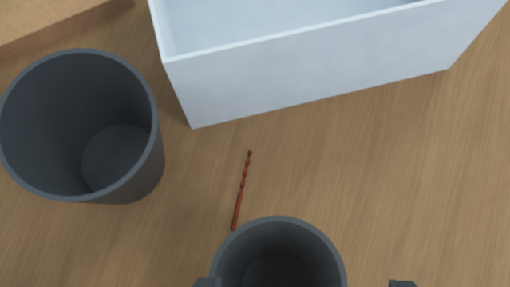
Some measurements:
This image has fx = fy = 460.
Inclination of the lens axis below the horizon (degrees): 72°
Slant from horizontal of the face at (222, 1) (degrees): 0°
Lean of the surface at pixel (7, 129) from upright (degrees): 9°
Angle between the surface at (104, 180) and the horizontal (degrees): 0°
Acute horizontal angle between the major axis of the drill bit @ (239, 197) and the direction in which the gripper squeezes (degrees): 79°
